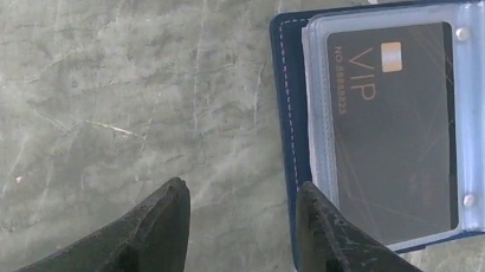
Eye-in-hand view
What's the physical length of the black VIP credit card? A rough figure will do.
0.08 m

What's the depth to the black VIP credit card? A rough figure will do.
0.19 m

